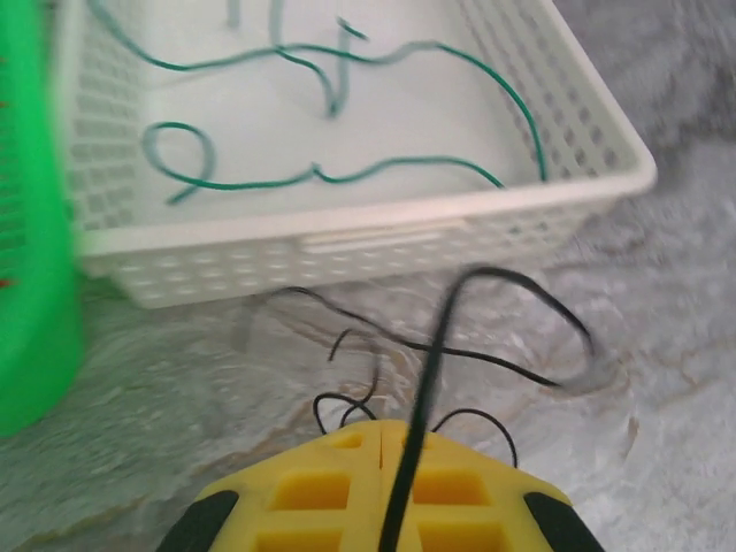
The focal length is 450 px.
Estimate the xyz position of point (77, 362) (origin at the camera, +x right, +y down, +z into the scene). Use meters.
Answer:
(-0.138, 0.040, 0.208)

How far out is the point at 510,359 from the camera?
0.781ft

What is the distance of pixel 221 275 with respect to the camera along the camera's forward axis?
0.205 m

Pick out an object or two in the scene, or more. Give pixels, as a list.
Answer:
- green cable (247, 183)
- white basket (345, 242)
- black cable (428, 380)

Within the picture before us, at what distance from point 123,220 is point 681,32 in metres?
0.482

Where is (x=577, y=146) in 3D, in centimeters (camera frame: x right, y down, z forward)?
(10.9, -7.0, 24.0)

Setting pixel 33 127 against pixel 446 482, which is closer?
pixel 446 482

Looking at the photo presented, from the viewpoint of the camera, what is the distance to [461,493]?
0.238 feet

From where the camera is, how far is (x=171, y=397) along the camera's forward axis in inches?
8.30

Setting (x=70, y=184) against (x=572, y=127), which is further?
(x=572, y=127)

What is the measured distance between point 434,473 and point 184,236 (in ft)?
0.410

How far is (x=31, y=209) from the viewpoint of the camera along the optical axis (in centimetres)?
13.9

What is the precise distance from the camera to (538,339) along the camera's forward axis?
0.245m

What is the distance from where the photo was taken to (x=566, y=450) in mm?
219

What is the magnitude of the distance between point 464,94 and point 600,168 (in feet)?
0.441

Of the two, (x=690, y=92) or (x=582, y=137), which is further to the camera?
(x=690, y=92)

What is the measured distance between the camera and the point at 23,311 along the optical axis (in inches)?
4.92

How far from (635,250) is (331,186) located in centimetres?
19.4
